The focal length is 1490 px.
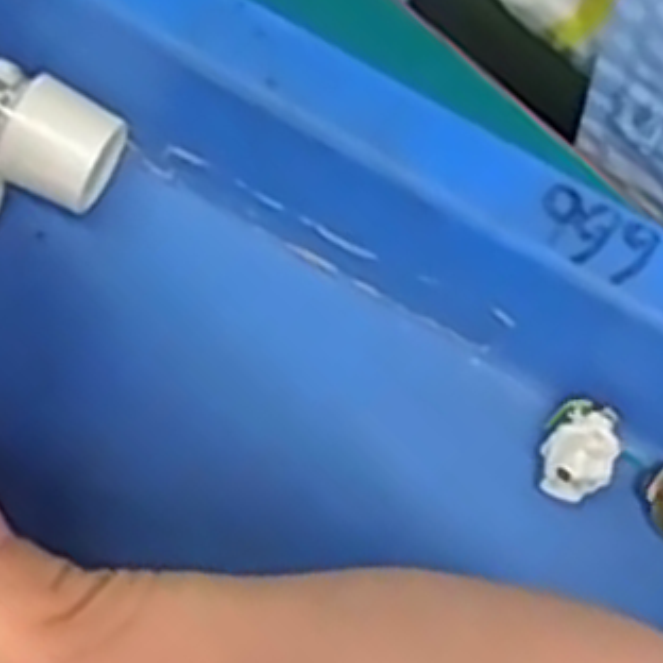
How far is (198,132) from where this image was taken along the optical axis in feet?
0.914

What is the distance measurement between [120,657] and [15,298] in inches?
5.67

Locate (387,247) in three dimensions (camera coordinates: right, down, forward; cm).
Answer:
(1.0, -1.5, 27.6)

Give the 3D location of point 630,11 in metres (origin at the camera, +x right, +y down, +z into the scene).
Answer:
(0.051, -0.054, 0.257)

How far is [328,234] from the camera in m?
0.284

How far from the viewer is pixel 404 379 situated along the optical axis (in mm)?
287

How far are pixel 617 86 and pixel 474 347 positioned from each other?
0.183 ft

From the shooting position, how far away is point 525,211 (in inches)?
10.23

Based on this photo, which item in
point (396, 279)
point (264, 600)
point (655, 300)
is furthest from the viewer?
point (396, 279)

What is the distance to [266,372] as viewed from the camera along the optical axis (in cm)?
28.4

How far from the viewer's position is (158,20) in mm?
268

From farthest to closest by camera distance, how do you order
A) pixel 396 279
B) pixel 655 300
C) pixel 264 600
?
pixel 396 279 > pixel 655 300 > pixel 264 600

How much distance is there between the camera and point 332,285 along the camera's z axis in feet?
0.953

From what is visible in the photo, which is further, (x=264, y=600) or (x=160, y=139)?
(x=160, y=139)

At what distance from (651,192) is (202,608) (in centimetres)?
17.9

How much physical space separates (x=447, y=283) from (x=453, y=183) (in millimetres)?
22

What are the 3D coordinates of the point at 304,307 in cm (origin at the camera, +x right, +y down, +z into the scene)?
(-0.5, -0.5, 28.9)

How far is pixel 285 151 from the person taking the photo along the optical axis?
0.270 m

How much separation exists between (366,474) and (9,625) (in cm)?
13.4

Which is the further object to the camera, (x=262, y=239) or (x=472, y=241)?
(x=262, y=239)

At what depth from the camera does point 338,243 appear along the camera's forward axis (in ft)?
0.929
